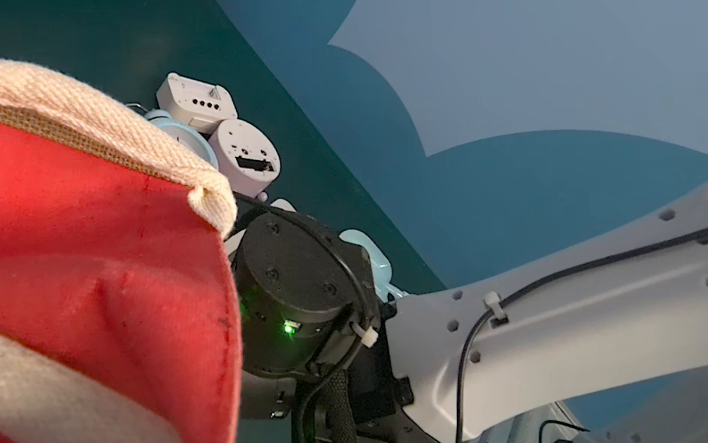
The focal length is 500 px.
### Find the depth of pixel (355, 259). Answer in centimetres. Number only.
28.4

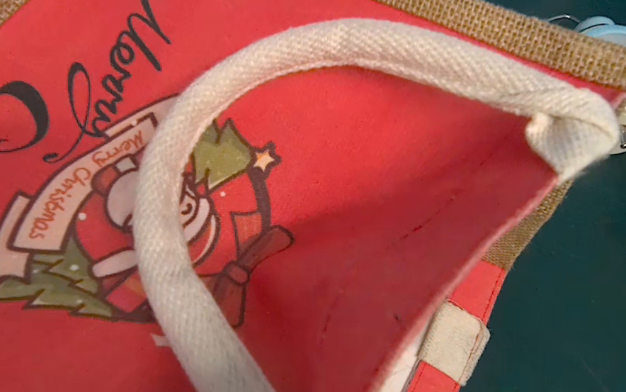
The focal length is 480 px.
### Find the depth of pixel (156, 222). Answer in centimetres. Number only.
14.6

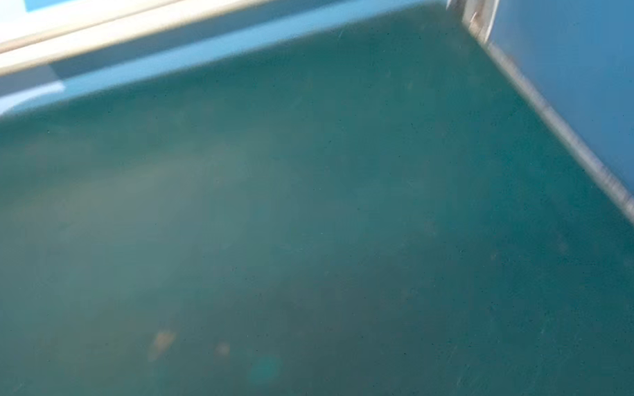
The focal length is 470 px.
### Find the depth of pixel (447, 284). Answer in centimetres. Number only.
32.9

